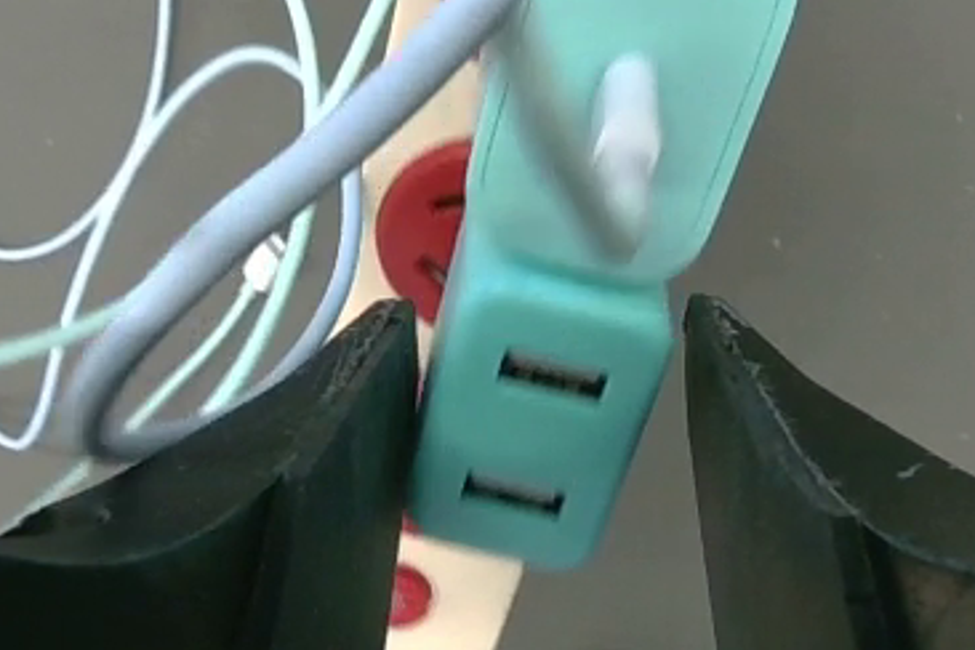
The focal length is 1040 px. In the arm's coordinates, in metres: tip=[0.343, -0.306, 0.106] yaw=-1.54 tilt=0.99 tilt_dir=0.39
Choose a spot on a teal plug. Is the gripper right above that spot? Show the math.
Teal plug: at (550, 360)
Where the gripper would land: (550, 324)
Gap right in the picture: about 0.015 m
Gap up in the picture: about 0.000 m
Picture right, in the arm's axes = (cos(yaw), sin(yaw)) = (cos(-1.54), sin(-1.54)) = (0.031, -1.000)
Picture up, in the arm's axes = (-sin(yaw), cos(yaw)) = (1.000, 0.031)
Move = gap right * picture right + gap up * picture up = 0.015 * (0.031, -1.000) + 0.000 * (1.000, 0.031) = (0.000, -0.015) m
Target = tip + move = (0.343, -0.306) + (0.000, -0.015) = (0.343, -0.321) m
Length of the move = sqrt(0.000^2 + (-0.015)^2) = 0.015 m
Lined up (within 0.02 m)? 0.015 < 0.02, so yes
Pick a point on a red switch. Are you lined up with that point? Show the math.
Red switch: at (419, 214)
Where the gripper would land: (550, 324)
Gap right in the picture: about -0.021 m
Gap up in the picture: about 0.017 m
Picture right, in the arm's axes = (cos(yaw), sin(yaw)) = (cos(-1.54), sin(-1.54)) = (0.031, -1.000)
Picture up, in the arm's axes = (-sin(yaw), cos(yaw)) = (1.000, 0.031)
Move = gap right * picture right + gap up * picture up = -0.021 * (0.031, -1.000) + 0.017 * (1.000, 0.031) = (0.016, 0.022) m
Target = tip + move = (0.343, -0.306) + (0.016, 0.022) = (0.359, -0.284) m
Length of the move = sqrt(0.016^2 + 0.022^2) = 0.027 m
Lined up (within 0.02 m)? 0.027 >= 0.02, so no
